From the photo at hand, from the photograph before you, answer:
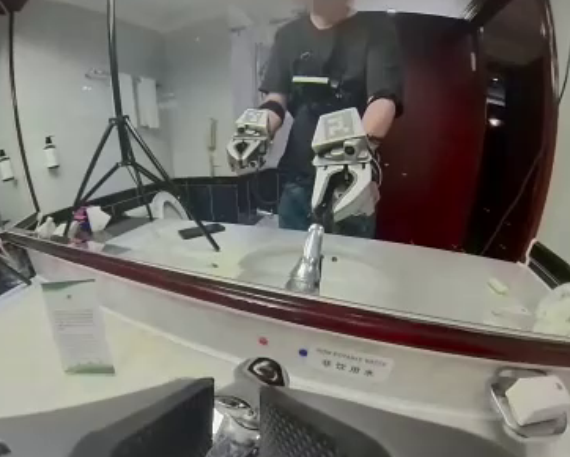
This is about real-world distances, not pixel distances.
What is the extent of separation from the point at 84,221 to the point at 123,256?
2.750 ft

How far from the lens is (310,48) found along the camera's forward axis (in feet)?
2.452

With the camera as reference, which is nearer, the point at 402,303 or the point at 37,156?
the point at 402,303

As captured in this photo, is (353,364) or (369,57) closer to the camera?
(353,364)

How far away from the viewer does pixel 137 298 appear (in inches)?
13.00

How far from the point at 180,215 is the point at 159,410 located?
1.698 m

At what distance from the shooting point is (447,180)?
1284mm

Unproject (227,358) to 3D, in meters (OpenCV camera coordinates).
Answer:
(-0.080, 0.192, 0.310)

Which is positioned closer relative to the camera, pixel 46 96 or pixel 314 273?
pixel 314 273

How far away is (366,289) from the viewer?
0.536 m

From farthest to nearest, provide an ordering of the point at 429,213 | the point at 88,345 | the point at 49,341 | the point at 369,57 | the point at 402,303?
the point at 429,213, the point at 369,57, the point at 402,303, the point at 49,341, the point at 88,345

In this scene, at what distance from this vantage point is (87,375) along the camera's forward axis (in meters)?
0.231

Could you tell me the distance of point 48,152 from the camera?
2.583 feet

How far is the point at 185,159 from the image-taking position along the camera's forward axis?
1749mm

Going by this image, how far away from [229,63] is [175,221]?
1239 mm

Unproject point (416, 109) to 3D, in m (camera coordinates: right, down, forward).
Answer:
(0.710, -0.634, 1.191)

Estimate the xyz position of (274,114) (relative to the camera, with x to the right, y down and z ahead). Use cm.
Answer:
(-2.4, -38.3, 77.7)

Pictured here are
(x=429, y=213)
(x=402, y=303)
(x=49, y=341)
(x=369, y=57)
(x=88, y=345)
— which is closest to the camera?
(x=88, y=345)

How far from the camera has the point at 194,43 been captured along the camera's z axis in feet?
4.753

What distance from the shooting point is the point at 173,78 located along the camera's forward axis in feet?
5.039

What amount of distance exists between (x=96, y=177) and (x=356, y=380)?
4.980 ft

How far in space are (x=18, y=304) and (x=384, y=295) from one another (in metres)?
0.891

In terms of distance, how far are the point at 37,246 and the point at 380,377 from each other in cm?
77.5
